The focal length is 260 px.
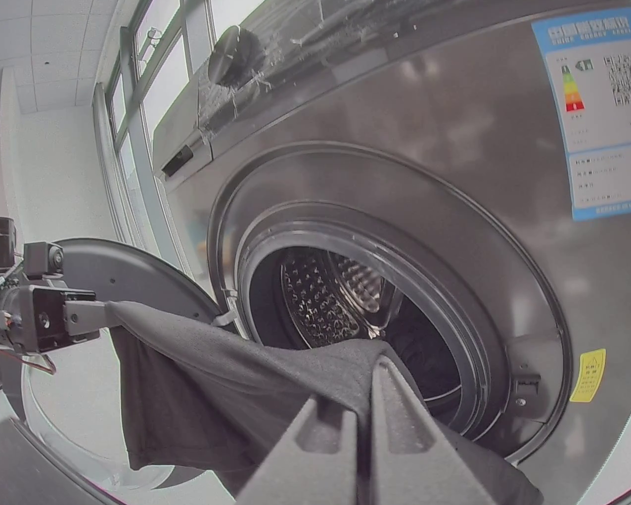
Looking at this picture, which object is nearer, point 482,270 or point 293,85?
point 482,270

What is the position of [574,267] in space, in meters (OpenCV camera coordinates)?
(0.147, 0.014, 0.103)

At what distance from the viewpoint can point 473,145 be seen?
0.117 m

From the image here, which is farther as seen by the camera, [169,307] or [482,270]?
[169,307]

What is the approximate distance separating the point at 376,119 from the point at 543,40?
4.32 inches

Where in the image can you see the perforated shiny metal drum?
(316, 300)

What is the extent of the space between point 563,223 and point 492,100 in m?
0.080

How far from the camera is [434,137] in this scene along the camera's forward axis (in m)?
0.130

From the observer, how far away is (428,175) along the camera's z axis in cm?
14.1

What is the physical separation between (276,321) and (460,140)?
355mm

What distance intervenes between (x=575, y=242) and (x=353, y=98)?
165mm

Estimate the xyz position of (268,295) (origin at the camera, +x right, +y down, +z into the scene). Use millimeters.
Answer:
(-69, 63, 378)

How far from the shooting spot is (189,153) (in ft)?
1.020

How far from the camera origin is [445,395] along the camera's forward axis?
0.295 meters

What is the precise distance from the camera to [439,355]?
1.283ft

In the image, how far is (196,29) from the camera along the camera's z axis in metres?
1.083

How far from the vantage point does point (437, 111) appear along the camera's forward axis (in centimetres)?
12.2

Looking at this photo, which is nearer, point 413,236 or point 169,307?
point 413,236
